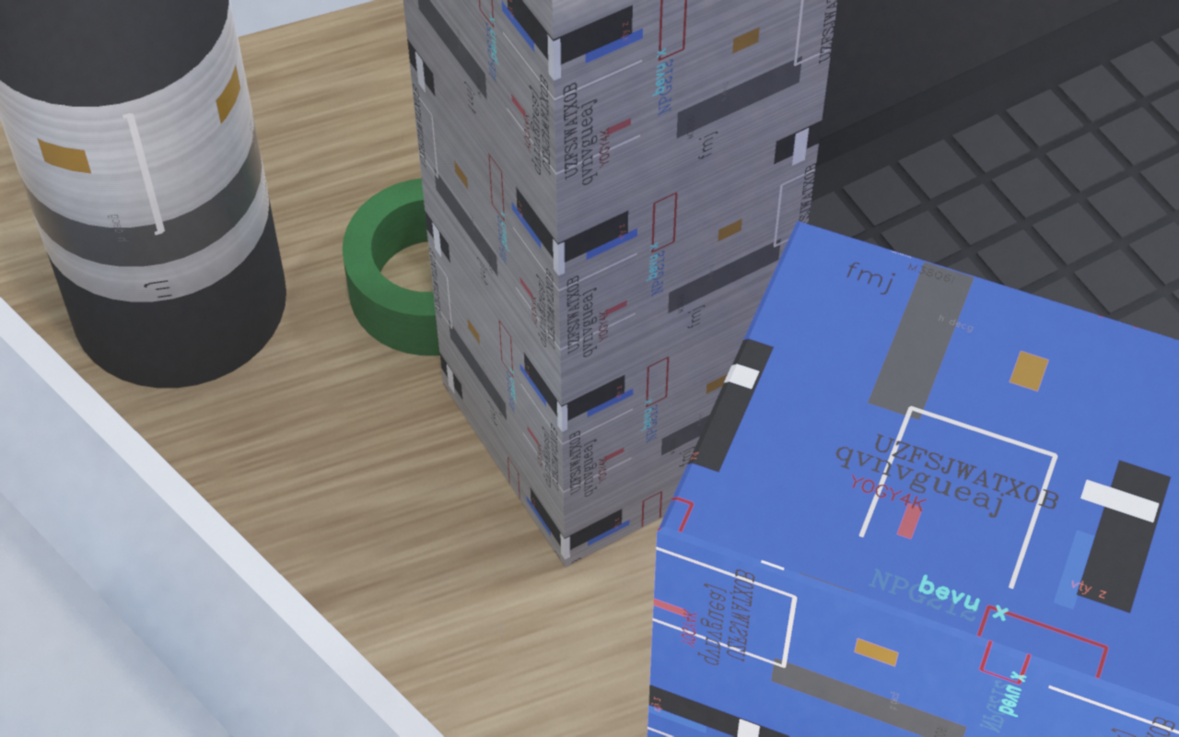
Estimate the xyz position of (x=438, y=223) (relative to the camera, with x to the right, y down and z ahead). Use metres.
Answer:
(-0.036, -0.035, 0.515)

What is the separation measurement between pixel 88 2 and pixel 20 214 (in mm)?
166

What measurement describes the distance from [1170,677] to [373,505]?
0.302 meters

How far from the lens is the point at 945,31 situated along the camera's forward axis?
609 mm

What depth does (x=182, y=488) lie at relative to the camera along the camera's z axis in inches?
16.76

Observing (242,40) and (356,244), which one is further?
(242,40)

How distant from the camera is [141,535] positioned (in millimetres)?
461

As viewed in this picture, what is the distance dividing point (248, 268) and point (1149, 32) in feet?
0.913

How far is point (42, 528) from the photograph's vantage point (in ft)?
1.795

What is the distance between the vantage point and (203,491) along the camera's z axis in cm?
56.5

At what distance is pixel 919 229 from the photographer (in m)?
0.598

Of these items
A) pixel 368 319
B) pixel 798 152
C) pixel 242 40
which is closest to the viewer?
pixel 798 152

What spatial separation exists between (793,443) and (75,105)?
0.784 ft

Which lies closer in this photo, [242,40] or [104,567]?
[104,567]

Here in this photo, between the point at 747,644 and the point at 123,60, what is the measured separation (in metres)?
0.230

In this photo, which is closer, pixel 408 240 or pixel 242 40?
pixel 408 240

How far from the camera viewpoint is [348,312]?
23.54 inches

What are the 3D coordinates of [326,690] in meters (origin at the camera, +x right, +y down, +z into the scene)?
(-0.051, 0.063, 0.418)

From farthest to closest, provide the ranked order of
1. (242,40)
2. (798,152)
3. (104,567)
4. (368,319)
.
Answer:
(242,40) → (368,319) → (104,567) → (798,152)

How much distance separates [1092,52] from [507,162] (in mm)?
258

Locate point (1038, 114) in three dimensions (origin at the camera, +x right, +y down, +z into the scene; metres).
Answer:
(0.130, -0.073, 0.622)

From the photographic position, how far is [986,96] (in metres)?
0.627

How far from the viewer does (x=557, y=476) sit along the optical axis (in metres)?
0.519
